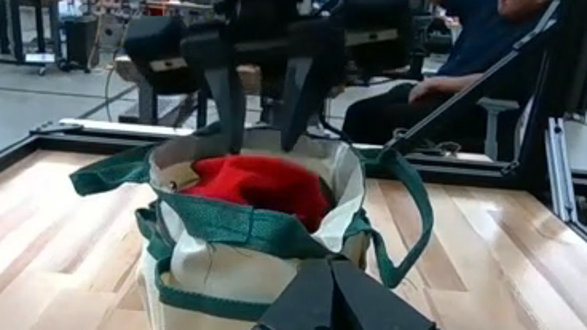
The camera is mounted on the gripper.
From the viewpoint of this photo, the surface at (82,59) is 424 cm away.
The surface at (63,32) sits 418 cm from the camera.
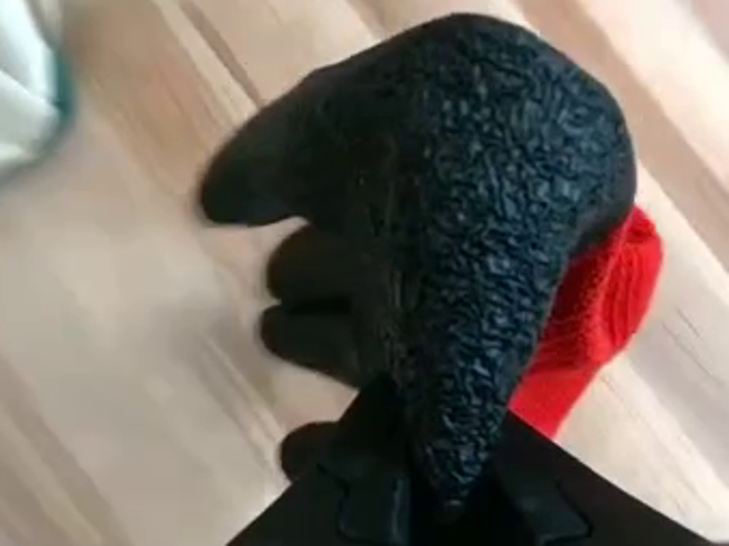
From the viewpoint of this photo, the black glove at (469,194) is 9 cm away.
The red cuff at (590,312) sits 11 cm from the camera.
